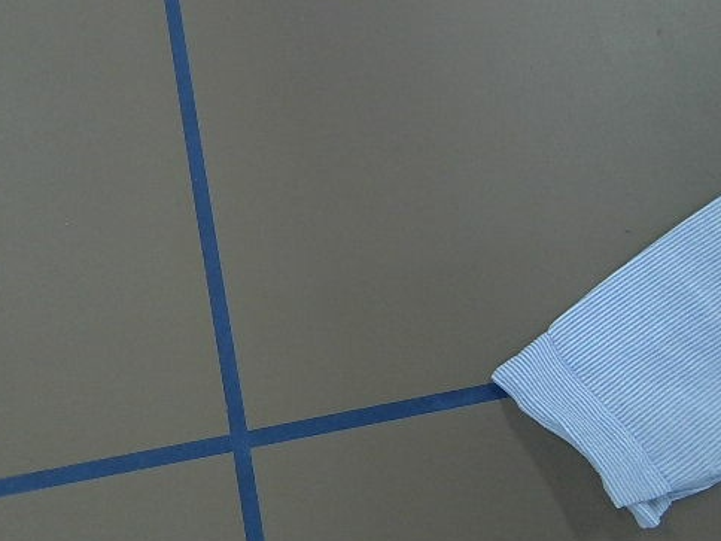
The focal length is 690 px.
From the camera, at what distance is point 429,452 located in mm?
405

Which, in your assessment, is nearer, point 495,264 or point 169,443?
point 169,443

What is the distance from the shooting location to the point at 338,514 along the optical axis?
0.395m

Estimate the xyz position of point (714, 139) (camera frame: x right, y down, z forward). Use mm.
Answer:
(227, -84, 458)

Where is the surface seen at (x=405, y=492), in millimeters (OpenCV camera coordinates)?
(26, 126, 400)

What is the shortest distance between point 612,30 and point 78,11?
14.27 inches

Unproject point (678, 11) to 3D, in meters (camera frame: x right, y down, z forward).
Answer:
(0.215, -0.176, 0.478)

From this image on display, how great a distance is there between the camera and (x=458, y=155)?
44.7cm

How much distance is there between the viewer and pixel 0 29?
453 millimetres

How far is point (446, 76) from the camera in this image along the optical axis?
1.507 ft

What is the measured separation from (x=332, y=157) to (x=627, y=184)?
0.187m

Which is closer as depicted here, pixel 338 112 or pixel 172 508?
pixel 172 508

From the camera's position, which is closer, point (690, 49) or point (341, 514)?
point (341, 514)

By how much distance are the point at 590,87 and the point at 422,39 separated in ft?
0.376

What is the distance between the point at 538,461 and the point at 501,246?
0.420ft

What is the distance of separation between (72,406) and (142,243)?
0.345 ft

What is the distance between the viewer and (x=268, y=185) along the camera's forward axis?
43.7 centimetres

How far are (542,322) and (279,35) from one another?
0.253 metres

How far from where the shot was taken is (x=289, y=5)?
1.530 feet

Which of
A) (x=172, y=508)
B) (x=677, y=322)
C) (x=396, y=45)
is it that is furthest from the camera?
(x=396, y=45)

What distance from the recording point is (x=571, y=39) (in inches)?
18.49

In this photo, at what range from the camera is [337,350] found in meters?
0.415

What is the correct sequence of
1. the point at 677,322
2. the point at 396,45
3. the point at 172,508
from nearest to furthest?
the point at 172,508, the point at 677,322, the point at 396,45
